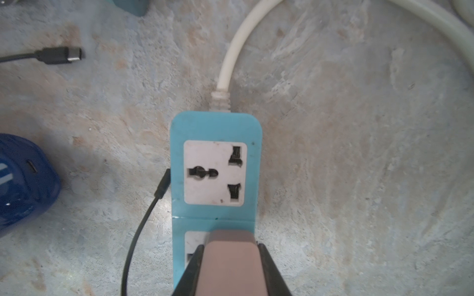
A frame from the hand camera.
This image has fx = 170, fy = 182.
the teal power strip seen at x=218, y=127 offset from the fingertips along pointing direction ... 0.018 m.
